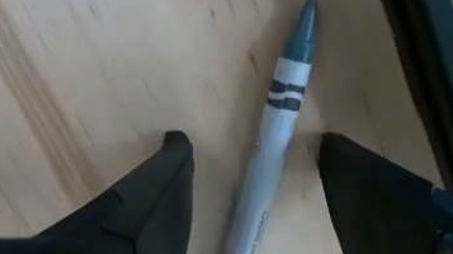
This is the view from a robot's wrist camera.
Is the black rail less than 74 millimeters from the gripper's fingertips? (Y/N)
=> Y.
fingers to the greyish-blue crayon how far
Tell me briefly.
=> The greyish-blue crayon is 9 millimeters away.
